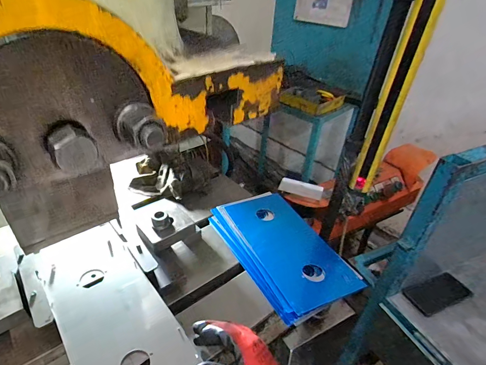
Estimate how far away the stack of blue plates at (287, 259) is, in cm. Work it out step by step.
Opposite edges: (236, 201), (318, 311)
Physical size ≈ 28.3 cm
Size in pixels = √((318 - 236)² + (311 - 201)²) = 137 px
Focal length ≈ 310 px
Distance = focal length × physical size / size in pixels = 310 × 28.3 / 137 = 64.0 cm
